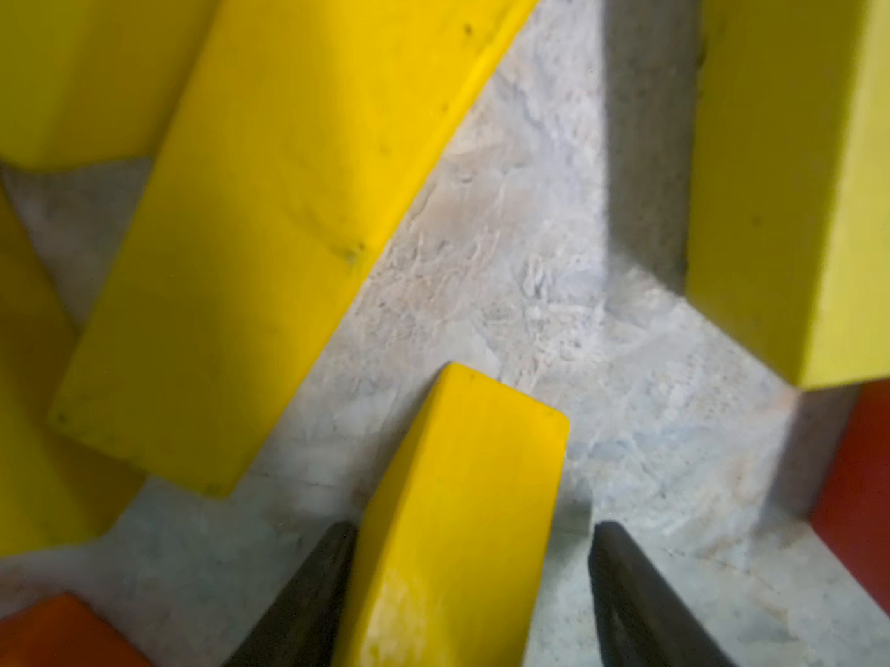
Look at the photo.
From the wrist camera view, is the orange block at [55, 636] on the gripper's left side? Yes.
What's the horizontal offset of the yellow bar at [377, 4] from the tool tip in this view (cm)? Maybe 1.2 centimeters to the left.
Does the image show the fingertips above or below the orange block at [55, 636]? In the image, the fingertips are above the orange block at [55, 636].
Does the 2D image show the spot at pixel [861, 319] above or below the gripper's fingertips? In the 2D image, the spot at pixel [861, 319] is above the gripper's fingertips.
